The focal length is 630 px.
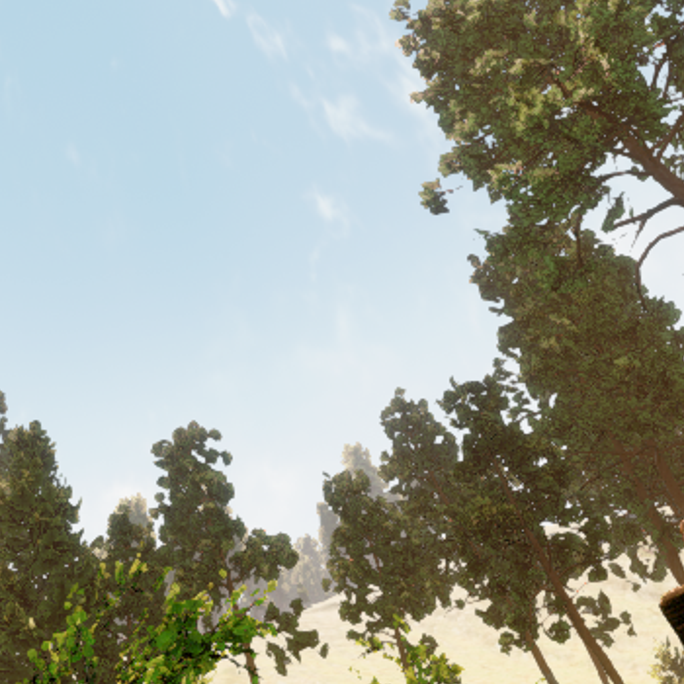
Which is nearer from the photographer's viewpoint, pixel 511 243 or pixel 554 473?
pixel 554 473

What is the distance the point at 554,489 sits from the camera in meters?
37.6

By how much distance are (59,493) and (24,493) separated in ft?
8.90

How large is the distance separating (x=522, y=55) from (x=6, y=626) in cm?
4753

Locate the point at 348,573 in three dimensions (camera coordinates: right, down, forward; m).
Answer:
(0.13, 16.63, 45.81)

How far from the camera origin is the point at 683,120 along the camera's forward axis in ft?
127

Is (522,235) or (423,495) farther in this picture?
(423,495)

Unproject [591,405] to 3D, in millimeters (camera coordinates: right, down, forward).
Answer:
(16202, 4267, 45842)

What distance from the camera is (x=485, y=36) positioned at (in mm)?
43716

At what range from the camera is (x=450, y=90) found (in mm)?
46125

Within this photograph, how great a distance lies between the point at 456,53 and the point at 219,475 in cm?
3504

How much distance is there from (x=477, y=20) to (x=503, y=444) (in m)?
26.8

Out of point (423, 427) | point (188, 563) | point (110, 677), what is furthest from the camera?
point (423, 427)

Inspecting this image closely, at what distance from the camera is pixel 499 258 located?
42.4 m

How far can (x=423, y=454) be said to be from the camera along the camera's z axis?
175 ft

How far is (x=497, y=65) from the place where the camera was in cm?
3901

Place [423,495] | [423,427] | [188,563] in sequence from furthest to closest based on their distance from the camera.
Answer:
[423,427] > [423,495] > [188,563]

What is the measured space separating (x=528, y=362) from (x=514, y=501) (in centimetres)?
1091

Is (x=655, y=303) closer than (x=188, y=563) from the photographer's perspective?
Yes

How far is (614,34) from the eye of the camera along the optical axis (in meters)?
36.9

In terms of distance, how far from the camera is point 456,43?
4595 centimetres

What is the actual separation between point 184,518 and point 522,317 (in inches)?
1180

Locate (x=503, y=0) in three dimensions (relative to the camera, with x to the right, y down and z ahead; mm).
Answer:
(9639, -21345, 41398)
